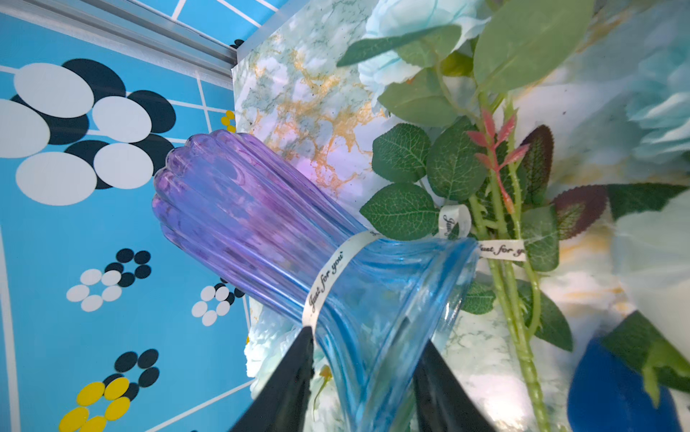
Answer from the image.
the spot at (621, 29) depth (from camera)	10.4cm.
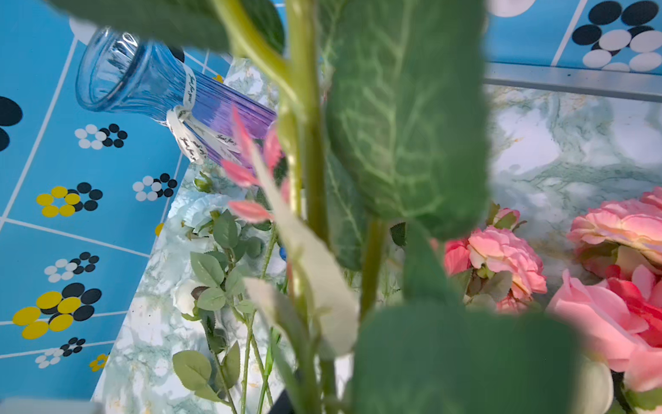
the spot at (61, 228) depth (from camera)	52.4cm.
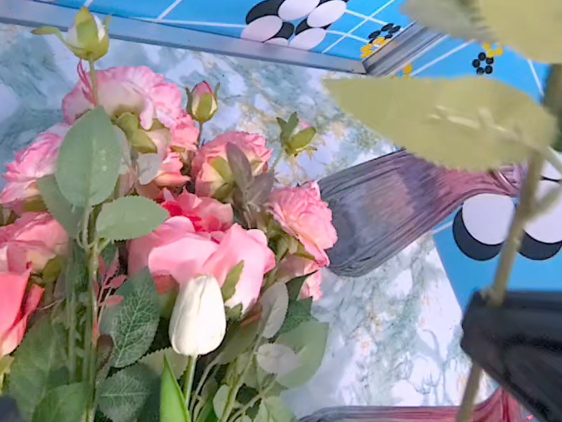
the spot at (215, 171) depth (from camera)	48.6cm.
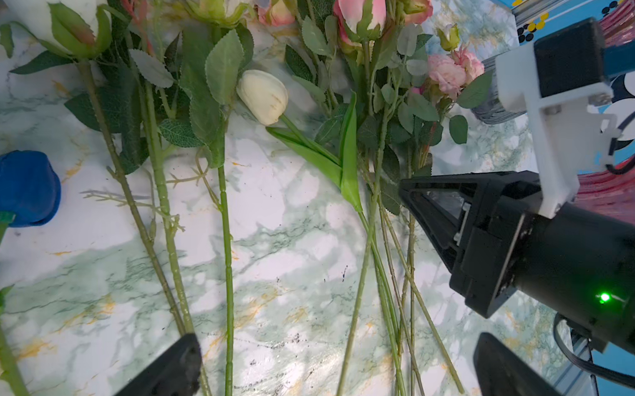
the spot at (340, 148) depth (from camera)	26.9cm.
